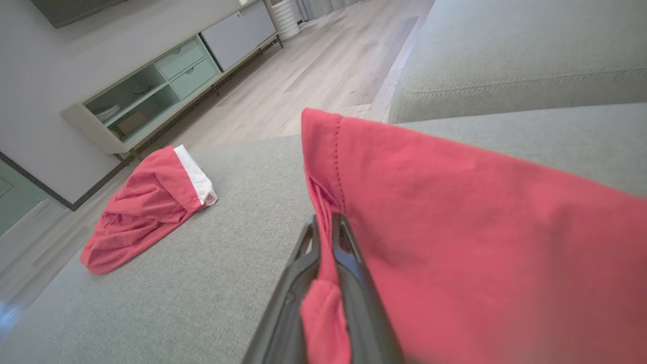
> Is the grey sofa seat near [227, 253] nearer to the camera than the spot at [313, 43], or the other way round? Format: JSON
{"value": "grey sofa seat near [227, 253]"}
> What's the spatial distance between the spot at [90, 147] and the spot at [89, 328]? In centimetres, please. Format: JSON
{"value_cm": 205.5}
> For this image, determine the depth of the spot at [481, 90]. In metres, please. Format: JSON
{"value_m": 0.351}
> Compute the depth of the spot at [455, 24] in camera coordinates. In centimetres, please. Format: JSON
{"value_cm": 46.3}
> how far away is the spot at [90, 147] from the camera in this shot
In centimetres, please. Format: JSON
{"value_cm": 167.0}
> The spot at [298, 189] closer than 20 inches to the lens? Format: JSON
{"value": true}
